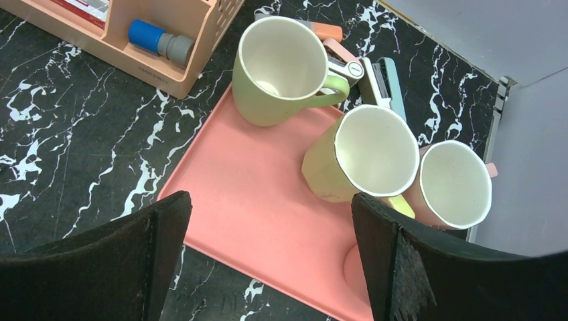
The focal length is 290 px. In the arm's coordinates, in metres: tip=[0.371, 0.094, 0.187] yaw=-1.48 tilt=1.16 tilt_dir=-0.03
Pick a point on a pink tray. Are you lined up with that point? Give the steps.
Pink tray: at (265, 227)
Spot straight below the gripper: (232, 221)
Error right in the picture ~ 0.036 m
Error up in the picture ~ -0.006 m
Picture right, in the arm's axes = (cos(yaw), sin(yaw)) = (cos(-1.48), sin(-1.48)) = (0.091, -0.996)
Picture up, in the arm's axes = (-sin(yaw), cos(yaw)) = (0.996, 0.091)
Move = error right * picture right + error up * picture up = 0.036 * (0.091, -0.996) + (-0.006) * (0.996, 0.091) = (-0.003, -0.036) m
New position = tip + move = (0.371, 0.094) + (-0.003, -0.036) = (0.368, 0.058) m
Length of the move = sqrt((-0.003)**2 + (-0.036)**2) = 0.036 m
Lined up (within 0.02 m)? 0.036 >= 0.02, so no
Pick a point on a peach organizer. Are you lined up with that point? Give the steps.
Peach organizer: at (197, 19)
Spot straight below the gripper: (232, 221)
Error right in the picture ~ -0.049 m
Error up in the picture ~ 0.188 m
Picture right, in the arm's axes = (cos(yaw), sin(yaw)) = (cos(-1.48), sin(-1.48)) = (0.091, -0.996)
Picture up, in the arm's axes = (-sin(yaw), cos(yaw)) = (0.996, 0.091)
Move = error right * picture right + error up * picture up = -0.049 * (0.091, -0.996) + 0.188 * (0.996, 0.091) = (0.183, 0.066) m
New position = tip + move = (0.371, 0.094) + (0.183, 0.066) = (0.554, 0.160) m
Length of the move = sqrt(0.183**2 + 0.066**2) = 0.195 m
Lined up (within 0.02 m)? 0.195 >= 0.02, so no
